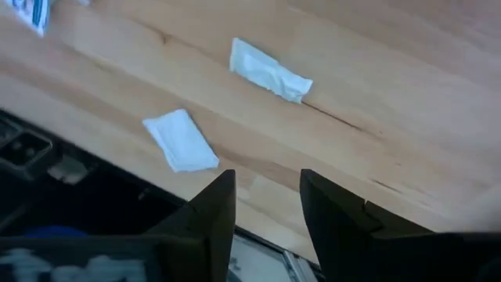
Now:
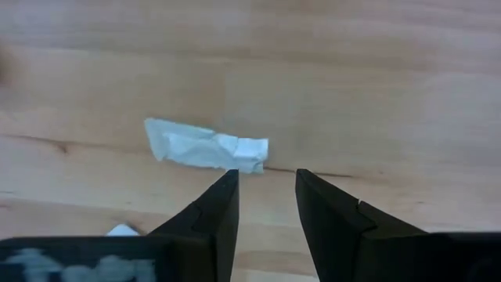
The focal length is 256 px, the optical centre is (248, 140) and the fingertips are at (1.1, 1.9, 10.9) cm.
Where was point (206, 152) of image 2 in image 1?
[266, 75]
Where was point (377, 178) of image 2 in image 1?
[376, 135]
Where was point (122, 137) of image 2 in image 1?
[212, 45]
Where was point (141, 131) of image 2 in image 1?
[228, 45]
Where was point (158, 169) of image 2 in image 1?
[227, 77]
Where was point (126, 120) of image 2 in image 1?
[220, 33]
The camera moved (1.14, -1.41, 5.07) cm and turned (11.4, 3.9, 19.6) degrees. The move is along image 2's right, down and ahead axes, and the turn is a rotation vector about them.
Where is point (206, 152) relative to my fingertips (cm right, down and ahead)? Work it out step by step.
In image 1: (266, 75)
Lens distortion: small
Without the rotation = (266, 75) rotated by (-11.4, -3.9, -19.6) degrees = (235, 127)
Parallax in x = 235 - 206 = 29 px
Pixels from centre = 235 - 248 = -13 px
Depth = (focal length * move right - pixels from centre * move ahead) / parallax = (256 * 1.14 - (-13) * 5.07) / 29 = (291.84 - (-65.91)) / 29 = 357.75 / 29 = 12.3 cm
Right of the camera = (x - centre x) * depth / focal length = (206 - 248) * 12.3 / 256 = -2.0 cm
Down from the camera = (y - centre y) * depth / focal length = (152 - 140) * 12.3 / 256 = 0.6 cm
From the fingertips = (right, down, depth) - fingertips = (-2.0, 0.6, 12.3) - (1.1, 1.9, 10.9) = (-3.1, -1.3, 1.4) cm
Between the fingers? no
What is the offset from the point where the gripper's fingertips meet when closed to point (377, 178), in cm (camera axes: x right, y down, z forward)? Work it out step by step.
In image 1: (376, 135)
Lens distortion: small
Without the rotation = (376, 135) rotated by (-11.4, -3.9, -19.6) degrees = (355, 146)
Parallax in y = 146 - 178 = -32 px
Pixels from centre = 146 - 140 = 6 px
Depth = (focal length * move down - pixels from centre * move ahead) / parallax = (256 * (-1.41) - 6 * 5.07) / (-32) = (-360.96 - 30.42) / (-32) = -391.38 / (-32) = 12.2 cm
Right of the camera = (x - centre x) * depth / focal length = (377 - 248) * 12.2 / 256 = 6.1 cm
Down from the camera = (y - centre y) * depth / focal length = (178 - 140) * 12.2 / 256 = 1.8 cm
From the fingertips = (right, down, depth) - fingertips = (6.1, 1.8, 12.2) - (1.1, 1.9, 10.9) = (5.0, -0.1, 1.3) cm
Between the fingers? no
